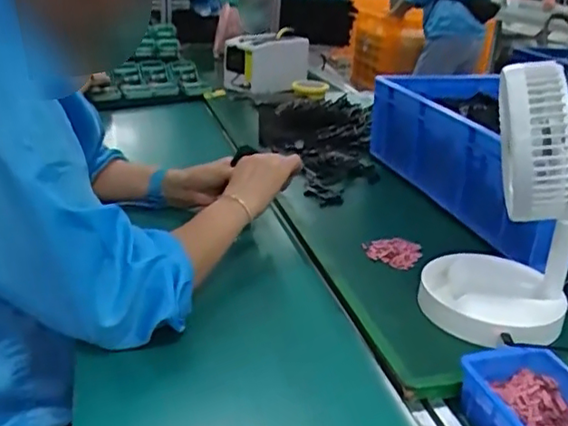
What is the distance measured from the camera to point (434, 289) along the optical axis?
70.7 cm

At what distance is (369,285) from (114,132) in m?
0.805

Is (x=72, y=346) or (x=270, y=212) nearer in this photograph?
(x=72, y=346)

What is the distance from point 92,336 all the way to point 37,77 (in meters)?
0.262

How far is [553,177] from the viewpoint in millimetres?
547

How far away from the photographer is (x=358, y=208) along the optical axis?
960 mm

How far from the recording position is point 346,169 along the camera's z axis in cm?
102.8

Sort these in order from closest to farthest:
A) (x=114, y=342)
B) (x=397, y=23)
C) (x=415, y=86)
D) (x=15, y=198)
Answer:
1. (x=15, y=198)
2. (x=114, y=342)
3. (x=415, y=86)
4. (x=397, y=23)

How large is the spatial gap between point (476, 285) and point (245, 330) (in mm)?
277

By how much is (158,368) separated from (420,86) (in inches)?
23.81

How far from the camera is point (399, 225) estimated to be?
922 mm

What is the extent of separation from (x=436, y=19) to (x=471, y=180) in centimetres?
137.8

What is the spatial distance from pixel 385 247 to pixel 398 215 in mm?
177

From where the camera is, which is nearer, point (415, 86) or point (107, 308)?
point (107, 308)

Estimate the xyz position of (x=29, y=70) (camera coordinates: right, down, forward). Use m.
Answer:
(-0.233, -0.131, 0.557)

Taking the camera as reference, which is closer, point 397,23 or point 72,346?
point 72,346

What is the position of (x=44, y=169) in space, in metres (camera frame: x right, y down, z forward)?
(-0.211, -0.039, 0.536)

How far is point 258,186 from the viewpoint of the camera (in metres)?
0.771

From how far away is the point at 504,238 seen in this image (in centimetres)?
75.5

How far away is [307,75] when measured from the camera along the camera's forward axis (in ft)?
4.762

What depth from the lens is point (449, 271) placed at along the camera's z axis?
730mm

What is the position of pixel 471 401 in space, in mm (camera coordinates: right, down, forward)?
(173, 173, 563)

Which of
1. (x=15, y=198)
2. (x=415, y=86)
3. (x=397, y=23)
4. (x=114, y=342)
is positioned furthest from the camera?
(x=397, y=23)
